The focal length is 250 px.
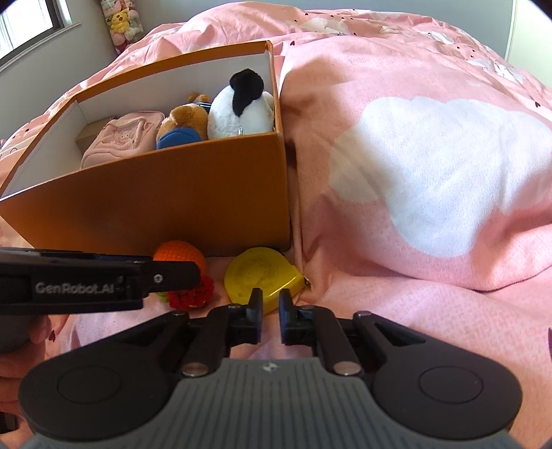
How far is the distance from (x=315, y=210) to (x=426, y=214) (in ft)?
0.248

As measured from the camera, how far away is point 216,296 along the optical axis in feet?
0.633

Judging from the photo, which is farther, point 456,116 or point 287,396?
point 456,116

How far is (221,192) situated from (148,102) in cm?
25.3

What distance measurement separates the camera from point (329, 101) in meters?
0.186

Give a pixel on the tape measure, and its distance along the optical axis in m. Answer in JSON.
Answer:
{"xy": [259, 276], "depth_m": 0.184}

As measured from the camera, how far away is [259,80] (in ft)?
0.722

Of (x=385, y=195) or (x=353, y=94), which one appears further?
(x=353, y=94)

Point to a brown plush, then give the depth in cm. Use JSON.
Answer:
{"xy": [183, 119], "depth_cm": 22.9}

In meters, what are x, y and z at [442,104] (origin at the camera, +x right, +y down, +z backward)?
(0.113, -0.084, -0.127)

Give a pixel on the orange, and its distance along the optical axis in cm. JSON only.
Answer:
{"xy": [183, 254], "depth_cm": 17.9}

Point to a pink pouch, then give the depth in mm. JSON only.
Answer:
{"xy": [121, 138], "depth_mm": 252}

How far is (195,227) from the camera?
0.597ft

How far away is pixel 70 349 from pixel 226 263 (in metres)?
0.182

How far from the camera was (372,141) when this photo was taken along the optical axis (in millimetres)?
146

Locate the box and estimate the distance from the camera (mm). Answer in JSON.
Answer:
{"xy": [173, 193], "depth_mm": 152}

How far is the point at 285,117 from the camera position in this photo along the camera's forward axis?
242 millimetres

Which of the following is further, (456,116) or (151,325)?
(456,116)

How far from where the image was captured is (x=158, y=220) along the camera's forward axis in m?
0.174

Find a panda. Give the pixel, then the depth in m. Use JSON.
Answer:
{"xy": [242, 111], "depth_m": 0.221}

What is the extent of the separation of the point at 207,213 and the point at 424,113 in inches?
6.22

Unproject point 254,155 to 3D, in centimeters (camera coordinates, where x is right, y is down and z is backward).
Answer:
(-0.9, -4.0, -13.2)

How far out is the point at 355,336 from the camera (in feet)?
0.267
